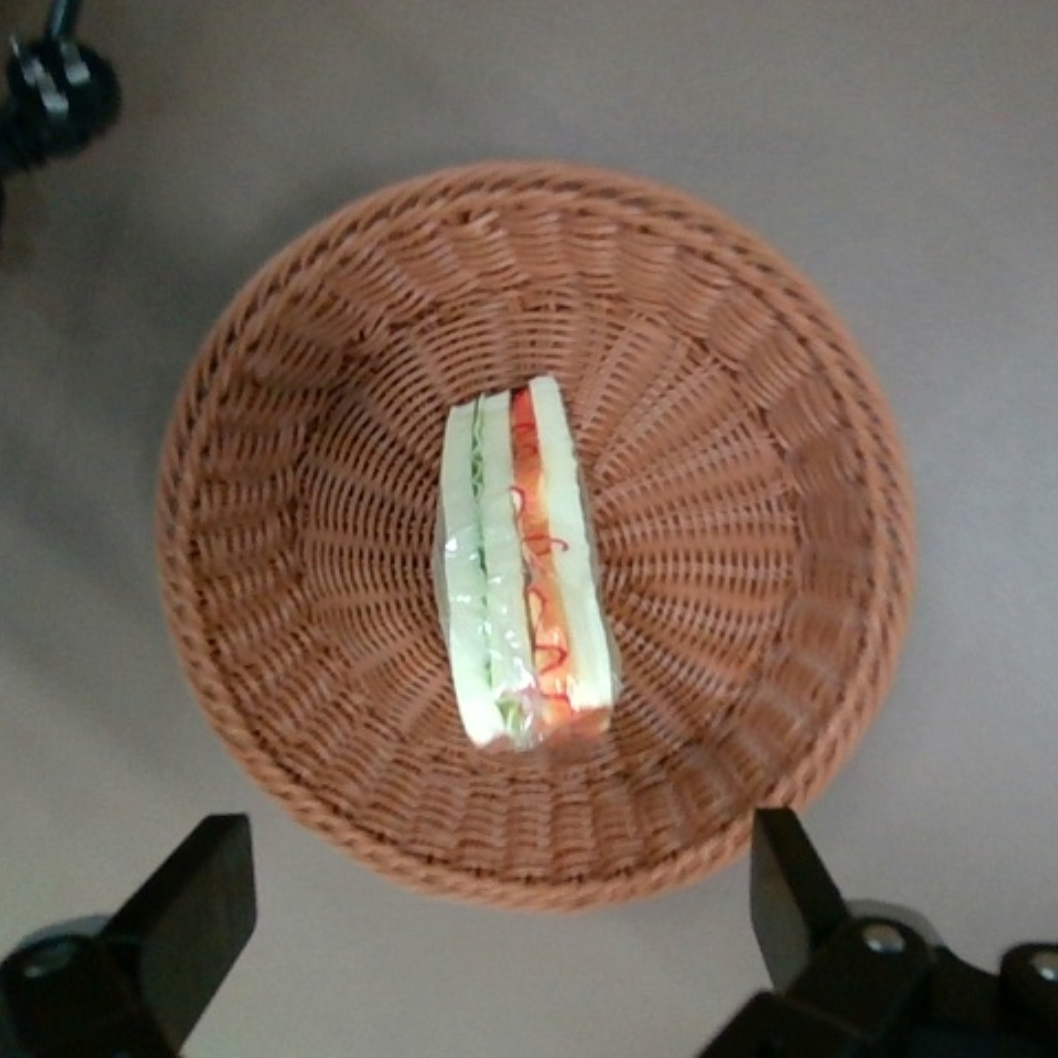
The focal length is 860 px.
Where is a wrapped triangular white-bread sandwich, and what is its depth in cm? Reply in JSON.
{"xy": [525, 565], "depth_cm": 30.7}
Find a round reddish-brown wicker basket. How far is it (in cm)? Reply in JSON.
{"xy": [298, 640], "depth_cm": 37.7}
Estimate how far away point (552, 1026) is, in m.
0.427
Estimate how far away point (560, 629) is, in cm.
30.5
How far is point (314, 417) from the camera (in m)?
0.364
